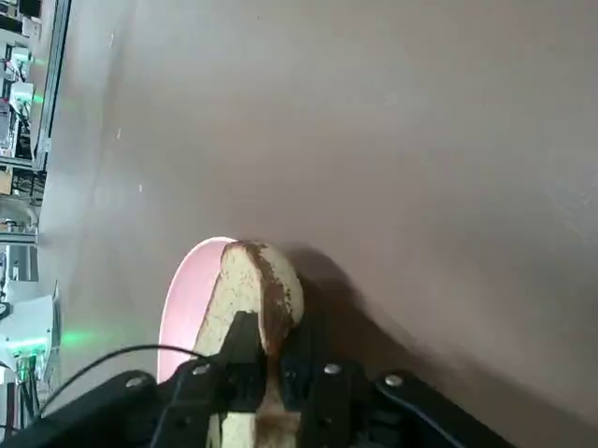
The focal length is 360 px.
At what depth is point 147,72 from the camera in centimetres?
51.4

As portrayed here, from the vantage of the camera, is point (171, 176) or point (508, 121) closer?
point (508, 121)

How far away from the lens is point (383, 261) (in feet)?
0.59

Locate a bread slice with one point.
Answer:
(257, 300)

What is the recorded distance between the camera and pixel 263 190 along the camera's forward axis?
264mm

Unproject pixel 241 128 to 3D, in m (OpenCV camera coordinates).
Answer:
(-0.050, -0.082, 0.297)

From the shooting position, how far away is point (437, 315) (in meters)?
0.16

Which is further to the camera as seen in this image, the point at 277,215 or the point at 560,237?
the point at 277,215

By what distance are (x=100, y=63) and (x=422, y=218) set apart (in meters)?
0.87

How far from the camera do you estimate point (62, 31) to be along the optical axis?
5.250 feet

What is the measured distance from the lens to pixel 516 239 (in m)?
0.14

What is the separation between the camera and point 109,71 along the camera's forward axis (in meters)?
0.70

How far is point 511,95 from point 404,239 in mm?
74

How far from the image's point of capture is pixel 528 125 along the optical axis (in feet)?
0.44

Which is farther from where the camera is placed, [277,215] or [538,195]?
[277,215]

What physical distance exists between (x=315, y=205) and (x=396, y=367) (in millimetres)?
101

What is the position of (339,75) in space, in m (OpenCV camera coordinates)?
(0.023, -0.092, 0.215)

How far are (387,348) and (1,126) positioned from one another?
349.6cm
